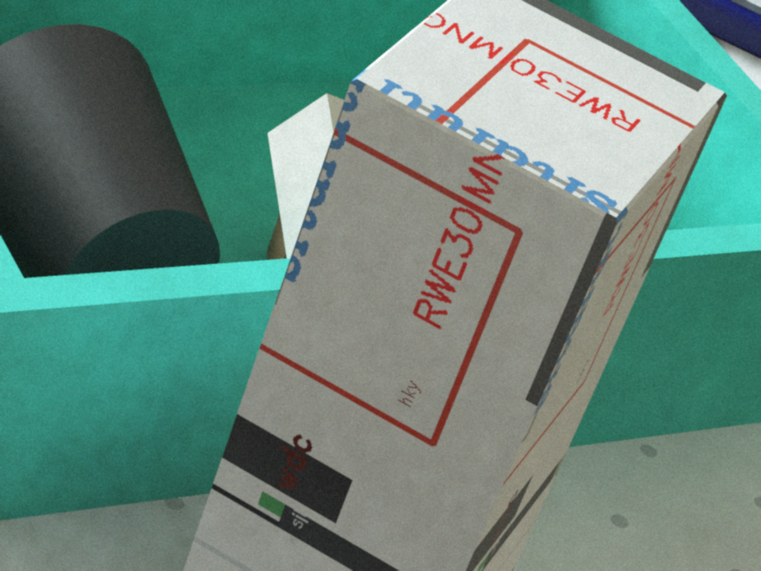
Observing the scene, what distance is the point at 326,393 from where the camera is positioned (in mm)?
558

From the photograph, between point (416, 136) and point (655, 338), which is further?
point (655, 338)

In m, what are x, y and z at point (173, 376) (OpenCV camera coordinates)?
(-0.055, 0.024, 0.660)

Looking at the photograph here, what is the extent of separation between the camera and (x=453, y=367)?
0.539m

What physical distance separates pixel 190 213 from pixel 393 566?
6.37 inches

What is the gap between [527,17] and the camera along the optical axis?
1.839ft

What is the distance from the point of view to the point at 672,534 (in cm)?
74.6

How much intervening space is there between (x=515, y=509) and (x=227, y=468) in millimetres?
69

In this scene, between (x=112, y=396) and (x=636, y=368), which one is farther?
(x=636, y=368)

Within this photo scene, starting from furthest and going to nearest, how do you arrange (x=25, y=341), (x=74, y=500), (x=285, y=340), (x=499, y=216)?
(x=74, y=500), (x=25, y=341), (x=285, y=340), (x=499, y=216)

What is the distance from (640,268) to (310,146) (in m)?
0.166

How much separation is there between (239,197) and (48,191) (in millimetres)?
123

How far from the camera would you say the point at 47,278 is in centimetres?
63.1

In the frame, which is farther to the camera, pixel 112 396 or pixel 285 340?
pixel 112 396

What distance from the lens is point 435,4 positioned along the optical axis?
884 mm

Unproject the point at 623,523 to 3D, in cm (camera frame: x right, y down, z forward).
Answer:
(7.3, 7.1, 74.3)

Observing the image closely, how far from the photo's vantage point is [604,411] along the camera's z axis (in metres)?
0.761

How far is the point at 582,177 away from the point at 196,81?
361 millimetres

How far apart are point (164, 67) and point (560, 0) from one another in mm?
149

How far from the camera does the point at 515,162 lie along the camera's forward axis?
511 mm

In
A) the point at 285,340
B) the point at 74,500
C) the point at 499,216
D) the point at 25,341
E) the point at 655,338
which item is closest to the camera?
the point at 499,216

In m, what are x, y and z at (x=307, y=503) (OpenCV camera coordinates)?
(-0.017, 0.051, 0.575)

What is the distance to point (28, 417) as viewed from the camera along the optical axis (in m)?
0.645
